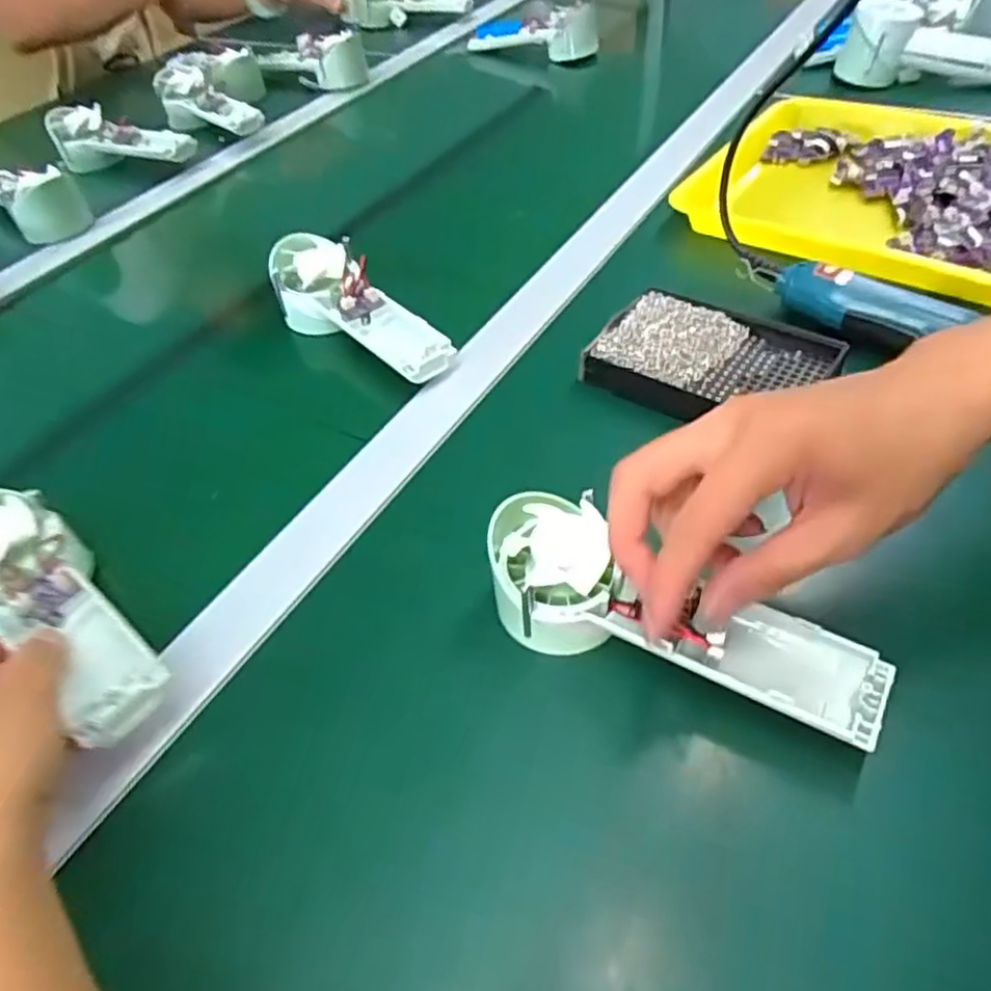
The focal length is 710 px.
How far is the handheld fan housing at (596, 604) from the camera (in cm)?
31.7
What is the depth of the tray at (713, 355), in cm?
45.5
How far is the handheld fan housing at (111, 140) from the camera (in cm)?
77.0
